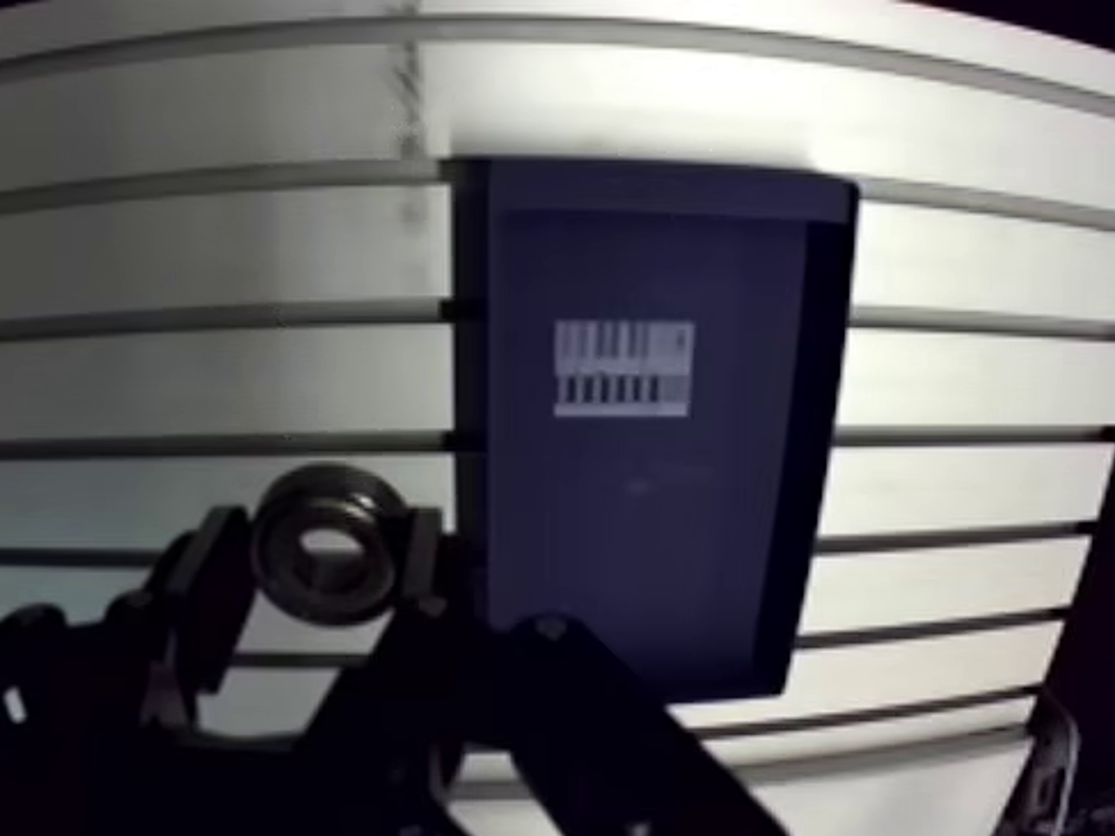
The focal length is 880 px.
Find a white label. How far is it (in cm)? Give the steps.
Pixel: (623, 358)
Edges: (555, 369), (690, 369)
Size in pixels = 690 - 555 = 135 px
Actual size ≈ 5.0 cm
Depth = focal length · actual size / size in pixels = 880 · 5.0 / 135 = 32.6 cm
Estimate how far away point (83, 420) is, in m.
0.32
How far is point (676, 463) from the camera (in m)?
0.33
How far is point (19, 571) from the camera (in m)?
0.34
